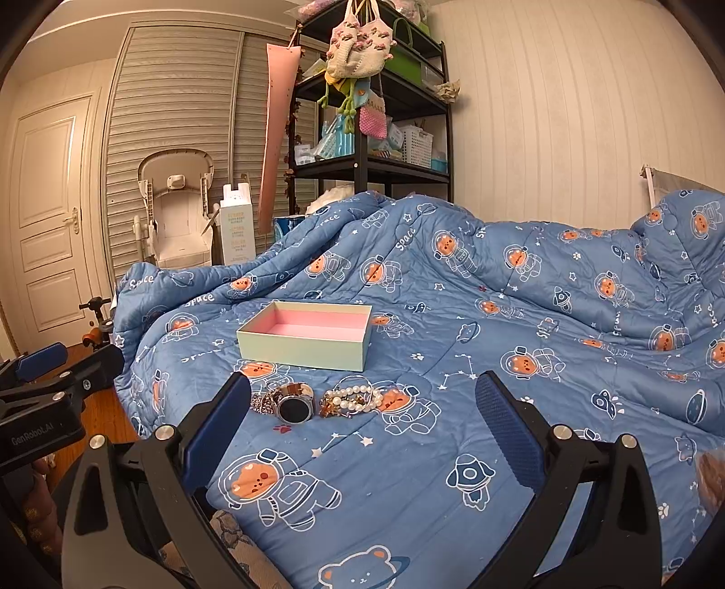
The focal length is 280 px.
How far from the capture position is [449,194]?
60.59 inches

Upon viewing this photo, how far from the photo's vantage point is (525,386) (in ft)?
1.09

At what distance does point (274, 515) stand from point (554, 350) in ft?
1.52

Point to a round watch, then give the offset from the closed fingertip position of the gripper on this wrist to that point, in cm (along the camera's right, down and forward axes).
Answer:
(295, 405), offset (-7.8, 9.3, 16.6)

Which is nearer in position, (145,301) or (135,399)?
(135,399)

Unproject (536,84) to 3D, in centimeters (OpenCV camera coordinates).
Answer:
(94.7, -113.3, 96.4)

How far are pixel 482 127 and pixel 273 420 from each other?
1.68 m

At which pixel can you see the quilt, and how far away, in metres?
(521, 326), 0.472 metres

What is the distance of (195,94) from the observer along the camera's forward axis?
1218mm

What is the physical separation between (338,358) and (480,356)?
0.765ft

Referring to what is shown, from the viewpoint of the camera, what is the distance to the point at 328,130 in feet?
3.88

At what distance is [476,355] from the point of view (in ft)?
1.41

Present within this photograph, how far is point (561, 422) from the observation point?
253mm

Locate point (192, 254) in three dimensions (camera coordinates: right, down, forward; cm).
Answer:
(-91.8, -20.7, 130.6)

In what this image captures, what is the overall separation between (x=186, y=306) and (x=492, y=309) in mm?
704

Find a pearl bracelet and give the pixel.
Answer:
(351,396)

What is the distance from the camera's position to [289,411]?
0.29 m

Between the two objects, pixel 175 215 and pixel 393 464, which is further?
pixel 175 215

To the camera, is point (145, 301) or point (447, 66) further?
point (447, 66)

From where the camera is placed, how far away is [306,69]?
1.60 metres
